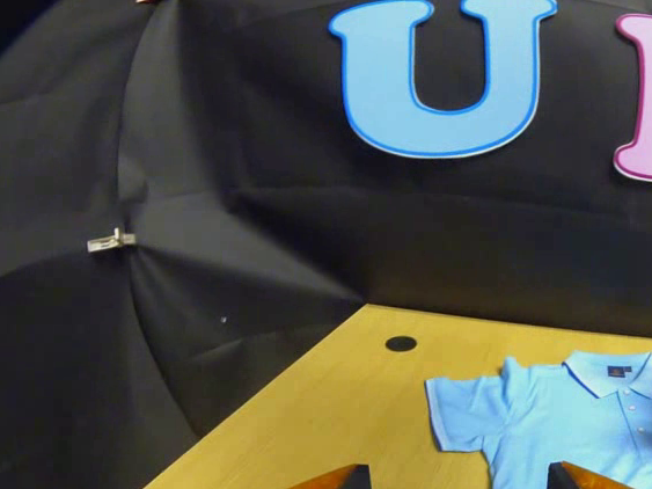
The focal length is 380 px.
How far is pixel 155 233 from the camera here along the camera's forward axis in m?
0.69

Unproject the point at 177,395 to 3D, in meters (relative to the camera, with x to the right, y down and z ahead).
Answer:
(-0.353, 0.333, 0.713)

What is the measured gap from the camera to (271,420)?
43.6cm

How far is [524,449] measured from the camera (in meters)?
0.30

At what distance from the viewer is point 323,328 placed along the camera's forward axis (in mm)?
789

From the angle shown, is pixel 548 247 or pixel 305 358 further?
pixel 305 358

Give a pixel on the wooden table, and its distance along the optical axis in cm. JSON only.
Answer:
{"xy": [368, 401], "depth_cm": 44.8}

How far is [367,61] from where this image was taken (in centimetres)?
51.8

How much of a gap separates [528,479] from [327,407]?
271 millimetres

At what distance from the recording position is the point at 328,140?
0.60 meters

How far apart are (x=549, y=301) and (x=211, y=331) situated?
0.68 m

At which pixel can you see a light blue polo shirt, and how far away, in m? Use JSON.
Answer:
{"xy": [612, 447], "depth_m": 0.259}

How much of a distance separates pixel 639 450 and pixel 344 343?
49.9 centimetres

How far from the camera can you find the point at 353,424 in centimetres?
40.2

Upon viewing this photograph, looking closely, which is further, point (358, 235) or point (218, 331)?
point (218, 331)

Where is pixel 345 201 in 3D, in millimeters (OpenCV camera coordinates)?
(30, -82, 634)

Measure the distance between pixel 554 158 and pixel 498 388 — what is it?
0.38m

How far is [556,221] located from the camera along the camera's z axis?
1.531ft

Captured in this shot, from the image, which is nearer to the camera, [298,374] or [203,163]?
[298,374]
